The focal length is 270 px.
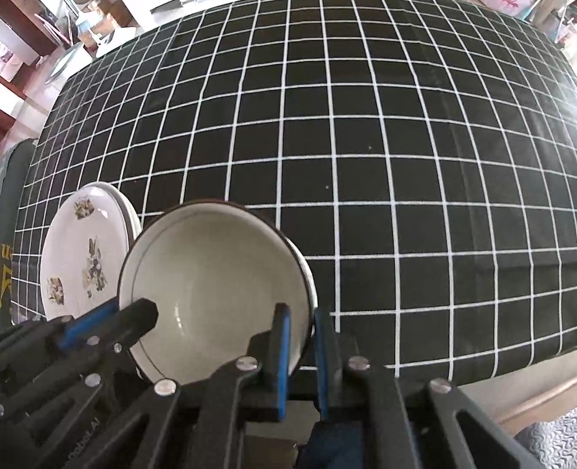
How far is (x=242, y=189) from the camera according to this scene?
0.814 ft

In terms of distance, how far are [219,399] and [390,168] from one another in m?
0.229

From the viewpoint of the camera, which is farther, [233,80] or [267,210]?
[233,80]

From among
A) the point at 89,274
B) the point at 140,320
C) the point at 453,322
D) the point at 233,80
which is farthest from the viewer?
the point at 233,80

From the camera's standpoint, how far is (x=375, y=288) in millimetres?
209

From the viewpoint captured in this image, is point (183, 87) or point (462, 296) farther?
point (183, 87)

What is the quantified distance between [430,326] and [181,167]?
0.289 meters

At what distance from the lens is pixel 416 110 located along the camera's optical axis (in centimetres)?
23.8

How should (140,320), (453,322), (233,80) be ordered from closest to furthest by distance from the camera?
(140,320)
(453,322)
(233,80)

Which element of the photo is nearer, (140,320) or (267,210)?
(140,320)

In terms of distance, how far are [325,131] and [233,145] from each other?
9.4 cm

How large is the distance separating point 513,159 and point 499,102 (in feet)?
0.278

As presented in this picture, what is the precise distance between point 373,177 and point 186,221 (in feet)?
0.549

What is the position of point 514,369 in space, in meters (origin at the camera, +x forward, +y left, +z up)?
(0.164, -0.219, -0.131)

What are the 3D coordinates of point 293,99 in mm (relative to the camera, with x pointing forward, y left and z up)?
(262, -4, 146)

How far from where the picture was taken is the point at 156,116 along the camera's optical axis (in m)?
0.294

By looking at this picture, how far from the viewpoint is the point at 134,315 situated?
0.120 meters

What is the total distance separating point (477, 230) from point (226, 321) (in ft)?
0.741

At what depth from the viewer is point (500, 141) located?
0.703 ft

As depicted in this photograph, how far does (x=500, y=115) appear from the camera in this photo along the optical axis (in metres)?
0.220

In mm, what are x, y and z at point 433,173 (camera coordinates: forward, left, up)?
(221, -136, 58)

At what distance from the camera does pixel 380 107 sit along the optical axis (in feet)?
0.801

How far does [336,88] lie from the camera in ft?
0.844
